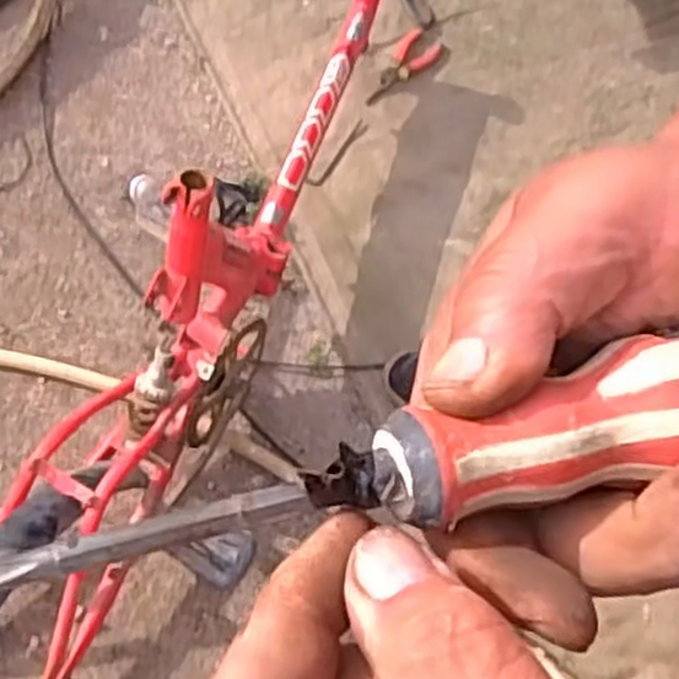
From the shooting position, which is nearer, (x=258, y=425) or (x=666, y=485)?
(x=666, y=485)

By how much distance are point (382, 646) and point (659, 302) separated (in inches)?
3.88

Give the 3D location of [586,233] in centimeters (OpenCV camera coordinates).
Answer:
(5.1, -2.3, 19.7)

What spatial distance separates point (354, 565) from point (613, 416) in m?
0.062

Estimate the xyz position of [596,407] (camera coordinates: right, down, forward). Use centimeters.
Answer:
(5.2, 1.3, 19.5)

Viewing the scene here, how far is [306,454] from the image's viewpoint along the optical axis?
117.0 centimetres

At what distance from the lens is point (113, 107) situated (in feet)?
4.237

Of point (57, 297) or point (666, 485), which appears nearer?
point (666, 485)

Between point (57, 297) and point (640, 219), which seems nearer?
point (640, 219)

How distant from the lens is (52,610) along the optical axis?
107.2 centimetres

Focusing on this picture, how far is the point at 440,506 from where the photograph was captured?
0.183 metres

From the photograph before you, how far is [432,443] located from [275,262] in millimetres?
924

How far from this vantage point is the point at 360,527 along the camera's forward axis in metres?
0.183

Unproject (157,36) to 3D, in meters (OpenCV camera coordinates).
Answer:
(-0.274, -0.458, 1.341)

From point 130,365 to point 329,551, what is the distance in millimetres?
1050

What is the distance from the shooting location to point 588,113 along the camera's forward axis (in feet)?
4.447

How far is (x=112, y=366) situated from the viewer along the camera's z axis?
1.183 metres

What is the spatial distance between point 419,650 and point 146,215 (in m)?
1.078

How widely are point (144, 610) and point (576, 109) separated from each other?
911 mm

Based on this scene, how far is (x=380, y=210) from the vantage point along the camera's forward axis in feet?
4.203

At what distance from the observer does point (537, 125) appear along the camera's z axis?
4.318 feet
